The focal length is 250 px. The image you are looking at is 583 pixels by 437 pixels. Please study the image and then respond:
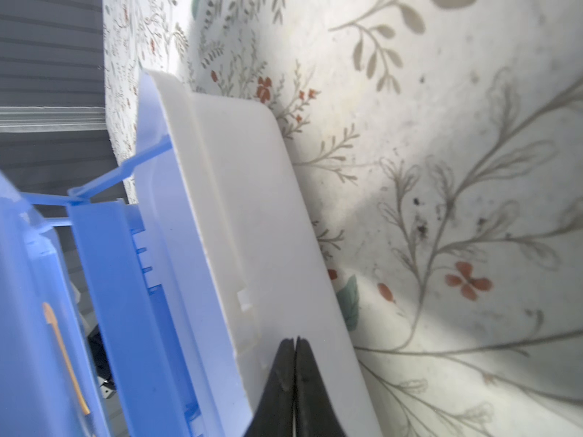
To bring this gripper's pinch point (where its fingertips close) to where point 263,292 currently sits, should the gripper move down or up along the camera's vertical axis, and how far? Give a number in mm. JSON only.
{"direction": "up", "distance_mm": 22}

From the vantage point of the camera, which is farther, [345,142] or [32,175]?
[32,175]

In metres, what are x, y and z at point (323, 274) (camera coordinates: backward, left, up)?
(-0.121, -0.016, -0.026)

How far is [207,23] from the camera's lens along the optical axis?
0.167 metres

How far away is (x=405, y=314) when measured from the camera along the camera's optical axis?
0.101 meters

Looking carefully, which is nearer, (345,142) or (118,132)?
(345,142)

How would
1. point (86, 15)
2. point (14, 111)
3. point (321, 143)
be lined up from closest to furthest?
1. point (321, 143)
2. point (86, 15)
3. point (14, 111)

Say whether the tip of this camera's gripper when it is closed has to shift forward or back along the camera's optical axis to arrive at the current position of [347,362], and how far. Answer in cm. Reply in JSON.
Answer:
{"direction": "forward", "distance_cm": 2.3}

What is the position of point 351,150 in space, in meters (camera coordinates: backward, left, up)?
(-0.102, -0.025, 0.027)

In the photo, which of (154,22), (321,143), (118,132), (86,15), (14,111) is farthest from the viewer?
(14,111)

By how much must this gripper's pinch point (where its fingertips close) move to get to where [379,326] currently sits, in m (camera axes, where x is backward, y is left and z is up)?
(-0.018, -0.041, 0.002)

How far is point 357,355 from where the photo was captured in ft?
0.426

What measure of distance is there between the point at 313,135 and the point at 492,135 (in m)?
0.069

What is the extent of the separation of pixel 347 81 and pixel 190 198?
0.241ft

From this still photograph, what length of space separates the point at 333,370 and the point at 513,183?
3.74 inches

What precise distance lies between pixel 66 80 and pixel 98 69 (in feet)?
0.273

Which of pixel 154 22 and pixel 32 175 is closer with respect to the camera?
pixel 154 22

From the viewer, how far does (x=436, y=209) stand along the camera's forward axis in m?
0.082

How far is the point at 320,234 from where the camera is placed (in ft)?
0.426

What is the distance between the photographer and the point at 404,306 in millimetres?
101

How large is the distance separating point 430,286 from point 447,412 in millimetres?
49

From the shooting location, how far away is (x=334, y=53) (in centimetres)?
9.8

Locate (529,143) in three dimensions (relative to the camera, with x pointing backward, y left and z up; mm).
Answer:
(-61, -61, 18)

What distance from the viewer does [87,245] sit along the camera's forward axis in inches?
7.32

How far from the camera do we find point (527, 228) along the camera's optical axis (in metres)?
0.065

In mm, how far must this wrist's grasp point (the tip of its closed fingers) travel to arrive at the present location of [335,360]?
28

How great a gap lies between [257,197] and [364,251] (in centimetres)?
5.2
